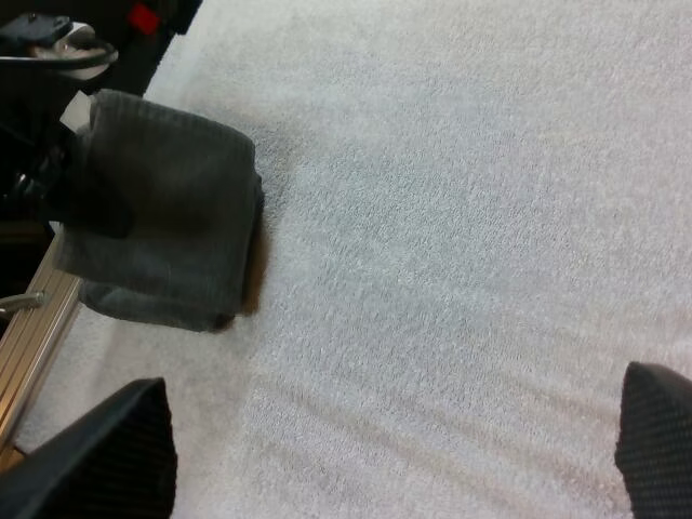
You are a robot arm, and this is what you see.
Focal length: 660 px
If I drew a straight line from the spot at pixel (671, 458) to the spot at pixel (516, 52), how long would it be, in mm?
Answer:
514 millimetres.
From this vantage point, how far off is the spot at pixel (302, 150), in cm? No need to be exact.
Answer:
63 centimetres.
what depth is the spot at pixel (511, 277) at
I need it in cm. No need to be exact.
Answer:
48 centimetres.
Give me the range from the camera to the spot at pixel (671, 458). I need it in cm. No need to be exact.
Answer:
9 centimetres.
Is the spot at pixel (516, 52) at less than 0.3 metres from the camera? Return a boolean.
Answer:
False
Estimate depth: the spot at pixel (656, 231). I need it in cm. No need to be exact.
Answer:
44 centimetres.
